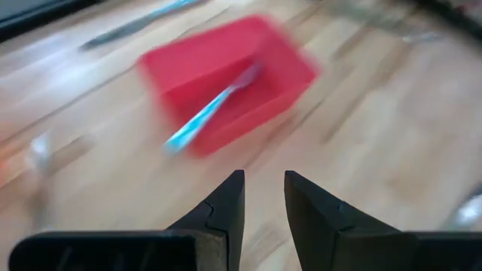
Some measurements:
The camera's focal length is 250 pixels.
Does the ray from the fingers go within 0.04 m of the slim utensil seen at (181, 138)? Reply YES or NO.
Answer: NO.
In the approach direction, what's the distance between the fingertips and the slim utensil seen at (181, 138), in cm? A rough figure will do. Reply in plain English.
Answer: Along the tool axis, the slim utensil seen at (181, 138) sits beyond the tool tip by 10 cm.
